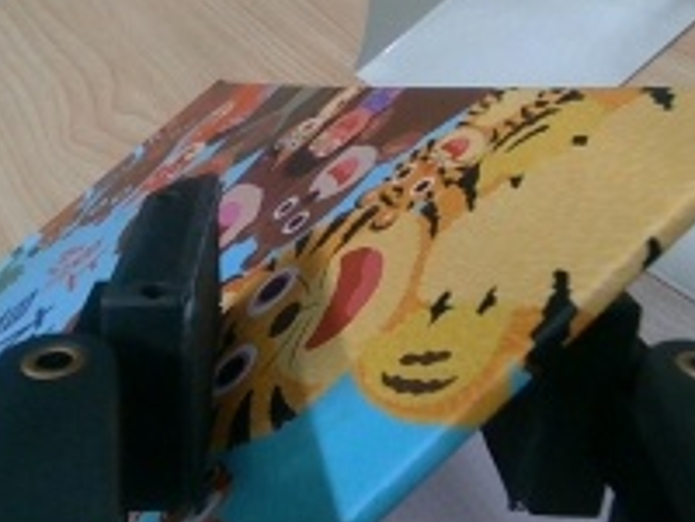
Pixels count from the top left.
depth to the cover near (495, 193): 9.6 cm.
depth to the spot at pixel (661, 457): 6.9 cm.
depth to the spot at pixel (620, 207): 8.1 cm.
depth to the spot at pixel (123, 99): 34.4 cm.
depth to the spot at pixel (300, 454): 7.6 cm.
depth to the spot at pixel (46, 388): 6.7 cm.
